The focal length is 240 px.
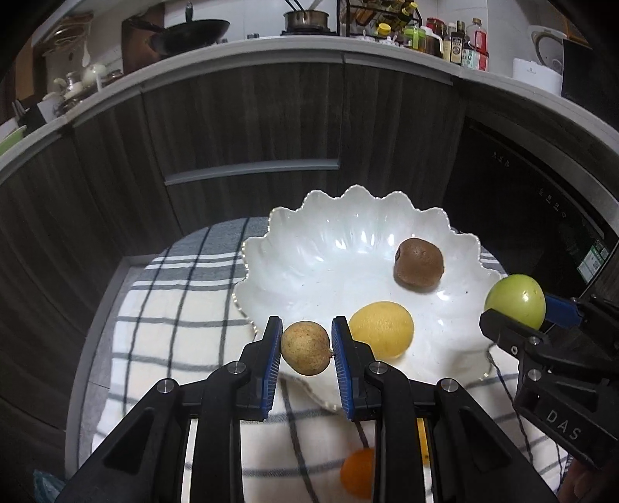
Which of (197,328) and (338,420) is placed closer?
(338,420)

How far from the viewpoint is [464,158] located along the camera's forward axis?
22.63 inches

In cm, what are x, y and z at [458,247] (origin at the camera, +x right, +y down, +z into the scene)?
(19.1, -2.1, 25.7)

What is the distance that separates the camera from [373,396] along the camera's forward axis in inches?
2.49

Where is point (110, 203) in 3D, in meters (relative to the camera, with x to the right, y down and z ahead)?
(-0.760, -0.231, 0.666)

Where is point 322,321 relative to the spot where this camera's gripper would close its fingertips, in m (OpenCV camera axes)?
(0.017, 0.026, 0.114)

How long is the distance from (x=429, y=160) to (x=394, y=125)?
0.590 feet

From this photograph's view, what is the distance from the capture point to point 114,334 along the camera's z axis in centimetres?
22.1

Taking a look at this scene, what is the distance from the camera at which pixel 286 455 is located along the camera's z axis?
0.504 feet

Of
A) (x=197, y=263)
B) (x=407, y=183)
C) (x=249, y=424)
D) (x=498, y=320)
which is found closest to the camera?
(x=498, y=320)

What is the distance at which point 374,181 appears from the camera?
0.73m

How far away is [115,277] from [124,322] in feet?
2.75

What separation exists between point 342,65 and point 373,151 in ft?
0.93

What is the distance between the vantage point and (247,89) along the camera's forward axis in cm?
49.7

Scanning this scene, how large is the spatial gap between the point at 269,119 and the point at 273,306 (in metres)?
0.56

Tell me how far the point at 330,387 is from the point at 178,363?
158 millimetres

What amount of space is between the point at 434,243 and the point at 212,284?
292 mm

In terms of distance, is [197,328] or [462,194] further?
[462,194]

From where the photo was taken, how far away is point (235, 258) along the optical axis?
0.32 meters

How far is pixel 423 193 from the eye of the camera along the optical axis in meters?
0.76

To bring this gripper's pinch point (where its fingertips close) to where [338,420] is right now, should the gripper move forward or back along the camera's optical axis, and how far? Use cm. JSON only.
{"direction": "forward", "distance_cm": 4.7}

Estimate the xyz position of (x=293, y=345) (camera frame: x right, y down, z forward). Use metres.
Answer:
(-0.006, 0.036, 0.100)

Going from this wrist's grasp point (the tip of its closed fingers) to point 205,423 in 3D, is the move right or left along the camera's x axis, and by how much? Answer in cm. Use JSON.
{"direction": "left", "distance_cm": 2.6}

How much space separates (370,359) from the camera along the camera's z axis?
0.08 metres

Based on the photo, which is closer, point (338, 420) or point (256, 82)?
point (338, 420)

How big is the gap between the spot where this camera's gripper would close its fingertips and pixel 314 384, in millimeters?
59

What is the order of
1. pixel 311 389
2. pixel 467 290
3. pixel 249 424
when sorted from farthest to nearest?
pixel 467 290, pixel 249 424, pixel 311 389
